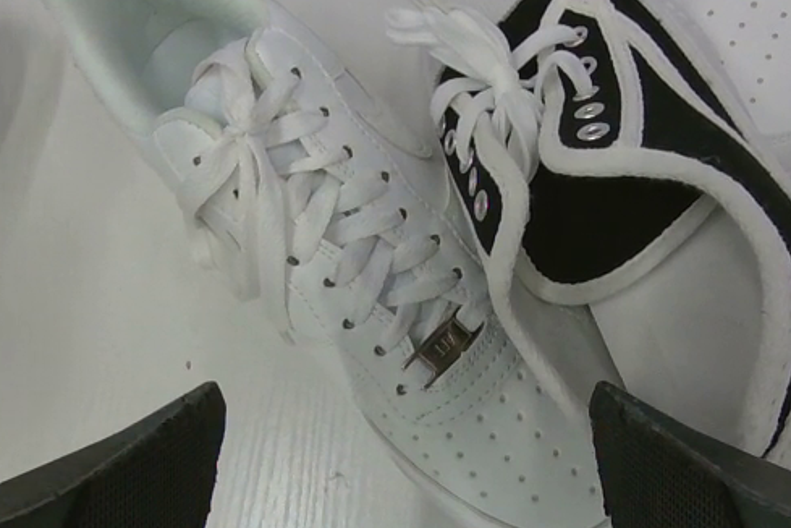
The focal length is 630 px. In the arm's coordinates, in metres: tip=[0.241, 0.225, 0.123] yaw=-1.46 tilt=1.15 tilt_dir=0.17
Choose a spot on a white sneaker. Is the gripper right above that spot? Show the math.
White sneaker: pixel (306, 191)
Spot straight below the gripper: (427, 425)
Offset right in the picture ≈ -0.031 m
Offset up in the picture ≈ 0.065 m
Picture right, in the arm's axes = (cos(yaw), sin(yaw)) = (cos(-1.46), sin(-1.46)) = (0.111, -0.994)
Picture up, in the arm's axes = (-sin(yaw), cos(yaw)) = (0.994, 0.111)
Move = offset right * picture right + offset up * picture up = -0.031 * (0.111, -0.994) + 0.065 * (0.994, 0.111) = (0.061, 0.038) m
Target = tip + move = (0.241, 0.225) + (0.061, 0.038) = (0.302, 0.263) m
Length of the move = sqrt(0.061^2 + 0.038^2) = 0.072 m
Lined up (within 0.02 m)? 0.072 >= 0.02, so no
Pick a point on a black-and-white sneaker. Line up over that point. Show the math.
Black-and-white sneaker: pixel (615, 182)
Spot straight below the gripper: (427, 425)
Offset right in the picture ≈ 0.057 m
Offset up in the picture ≈ 0.063 m
Picture right, in the arm's axes = (cos(yaw), sin(yaw)) = (cos(-1.46), sin(-1.46)) = (0.111, -0.994)
Picture up, in the arm's axes = (-sin(yaw), cos(yaw)) = (0.994, 0.111)
Move = offset right * picture right + offset up * picture up = 0.057 * (0.111, -0.994) + 0.063 * (0.994, 0.111) = (0.069, -0.050) m
Target = tip + move = (0.241, 0.225) + (0.069, -0.050) = (0.310, 0.175) m
Length of the move = sqrt(0.069^2 + (-0.050)^2) = 0.085 m
Lined up to begin with (within 0.02 m)? 0.085 >= 0.02, so no
